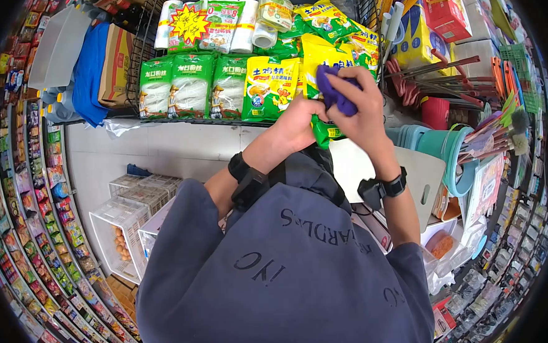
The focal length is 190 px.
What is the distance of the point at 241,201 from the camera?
31.4 centimetres

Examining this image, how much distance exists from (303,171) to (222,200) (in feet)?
0.551

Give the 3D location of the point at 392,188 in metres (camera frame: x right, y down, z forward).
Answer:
(0.211, 0.032, 0.295)

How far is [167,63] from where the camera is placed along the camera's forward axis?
0.459 m

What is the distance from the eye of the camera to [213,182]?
347 millimetres

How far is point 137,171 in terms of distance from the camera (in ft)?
4.156

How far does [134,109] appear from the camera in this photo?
20.92 inches

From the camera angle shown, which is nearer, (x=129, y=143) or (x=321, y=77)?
(x=321, y=77)

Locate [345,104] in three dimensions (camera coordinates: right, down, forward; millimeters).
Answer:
(104, -96, 251)

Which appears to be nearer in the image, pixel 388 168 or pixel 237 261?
pixel 237 261

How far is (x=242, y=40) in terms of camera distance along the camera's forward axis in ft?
1.597

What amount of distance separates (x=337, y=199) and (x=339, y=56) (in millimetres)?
297

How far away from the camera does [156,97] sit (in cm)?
48.4

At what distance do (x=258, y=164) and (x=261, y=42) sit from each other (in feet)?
1.392

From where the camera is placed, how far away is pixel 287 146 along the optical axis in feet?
1.030

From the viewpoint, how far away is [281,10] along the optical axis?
1.424 feet

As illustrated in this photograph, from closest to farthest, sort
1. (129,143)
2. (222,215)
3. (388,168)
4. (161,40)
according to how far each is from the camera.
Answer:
(388,168), (222,215), (161,40), (129,143)

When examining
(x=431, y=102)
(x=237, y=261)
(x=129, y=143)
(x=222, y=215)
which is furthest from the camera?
(x=129, y=143)

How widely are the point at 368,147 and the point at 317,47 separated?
0.175 meters

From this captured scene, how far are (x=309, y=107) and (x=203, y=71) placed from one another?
1.239ft

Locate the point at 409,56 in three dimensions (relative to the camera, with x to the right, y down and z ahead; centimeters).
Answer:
(83.9, -68.8, 79.3)

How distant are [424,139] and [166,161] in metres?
1.731
